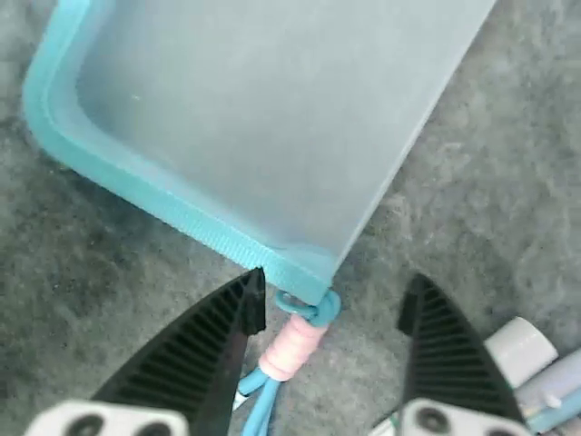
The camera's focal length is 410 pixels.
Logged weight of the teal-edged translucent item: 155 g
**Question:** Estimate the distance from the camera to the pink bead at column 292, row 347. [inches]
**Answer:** 6.5

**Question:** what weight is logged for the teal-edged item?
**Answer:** It's logged at 155 g.

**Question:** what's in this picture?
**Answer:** A translucent pouch-like item with teal edging and a blue cord with a pink wrap lies on a mottled grey surface, with black gripper fingers in the foreground.

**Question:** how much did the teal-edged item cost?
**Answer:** Can't tell the price from the photo.

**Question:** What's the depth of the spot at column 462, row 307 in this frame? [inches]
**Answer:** 7.0

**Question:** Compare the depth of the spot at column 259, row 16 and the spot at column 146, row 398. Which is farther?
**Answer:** spot at column 259, row 16

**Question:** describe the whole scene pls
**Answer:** A clear, frosted flat item with a teal fabric border fills the top of the view, and a blue cord with a pink wrapped section hangs off its corner. Two ribbed black gripper fingers reach in from the bottom, and some white and pale cylindrical items sit at the lower right. Everything rests on a mottled grey surface.

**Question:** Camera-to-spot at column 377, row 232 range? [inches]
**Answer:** 6.9

